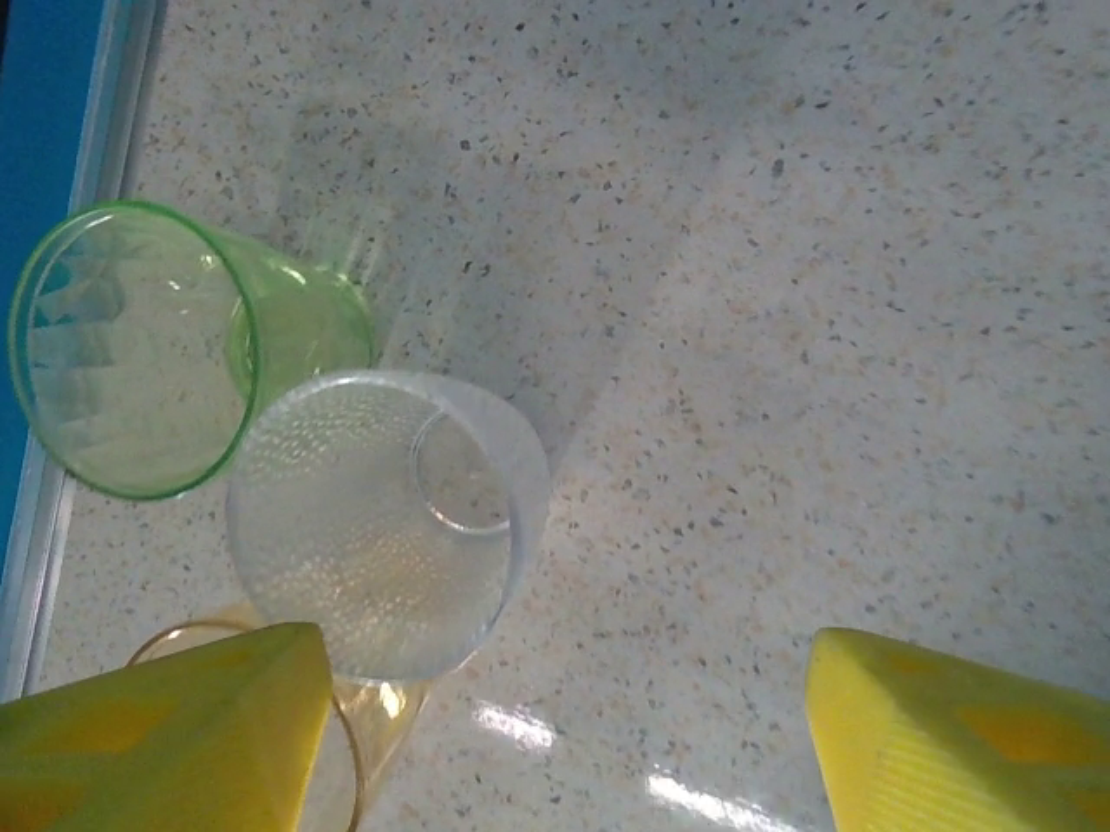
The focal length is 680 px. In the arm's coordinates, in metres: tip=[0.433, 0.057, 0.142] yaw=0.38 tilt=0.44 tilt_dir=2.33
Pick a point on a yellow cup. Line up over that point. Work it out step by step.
Yellow cup: pixel (373, 728)
Spot straight below the gripper: (637, 496)
Gap right in the image ≈ -0.067 m
Gap up in the image ≈ -0.058 m
Image right, in the arm's axes = (cos(yaw), sin(yaw)) = (cos(0.38), sin(0.38)) = (0.929, 0.371)
Image up, in the arm's axes = (-sin(yaw), cos(yaw)) = (-0.371, 0.929)
Move = gap right · image right + gap up · image up = -0.067 · (0.929, 0.371) + (-0.058) · (-0.371, 0.929) = (-0.041, -0.079) m
Goal = tip + move = (0.433, 0.057) + (-0.041, -0.079) = (0.392, -0.022) m
Length of the move = √((-0.041)² + (-0.079)²) = 0.089 m
Already lined up (within 0.02 m)? 0.089 ≥ 0.02, so no
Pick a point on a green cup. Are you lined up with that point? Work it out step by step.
Green cup: pixel (130, 347)
Spot straight below the gripper: (637, 496)
Gap right in the image ≈ -0.145 m
Gap up in the image ≈ 0.047 m
Image right, in the arm's axes = (cos(yaw), sin(yaw)) = (cos(0.38), sin(0.38)) = (0.929, 0.371)
Image up, in the arm's axes = (-sin(yaw), cos(yaw)) = (-0.371, 0.929)
Move = gap right · image right + gap up · image up = -0.145 · (0.929, 0.371) + 0.047 · (-0.371, 0.929) = (-0.152, -0.010) m
Goal = tip + move = (0.433, 0.057) + (-0.152, -0.010) = (0.281, 0.047) m
Length of the move = √((-0.152)² + (-0.010)²) = 0.152 m
Lined up (within 0.02 m)? 0.152 ≥ 0.02, so no
